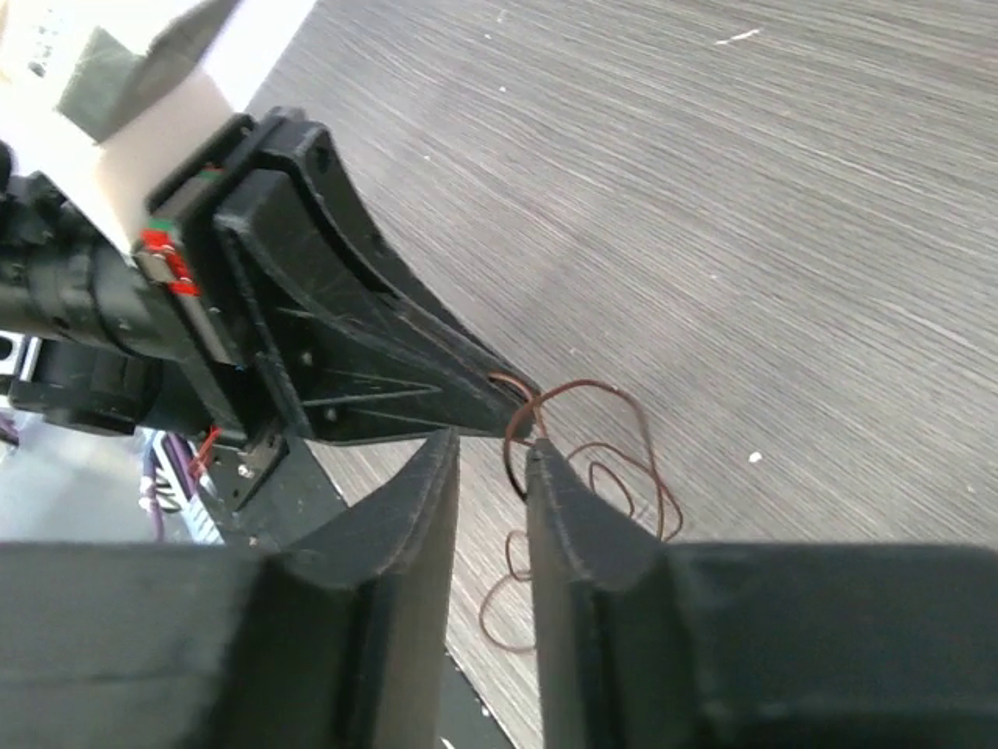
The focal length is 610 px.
### How much more must the gripper move forward for its fingers to be level with the brown coil at (x=535, y=401)? Roughly is fine. Use a full sentence.
Along the tool axis, the brown coil at (x=535, y=401) sits beyond the tool tip by 5 centimetres.

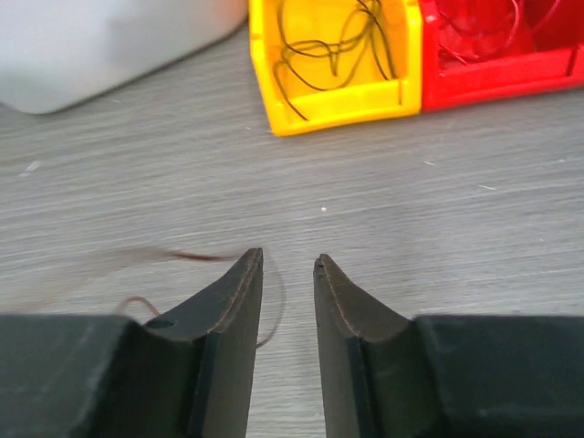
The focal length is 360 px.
### How much more must the gripper move forward for its fingers to be level with the red bin at (x=489, y=49)? Roughly is fine. Use a full sentence.
Along the tool axis, the red bin at (x=489, y=49) sits beyond the tool tip by 23 centimetres.

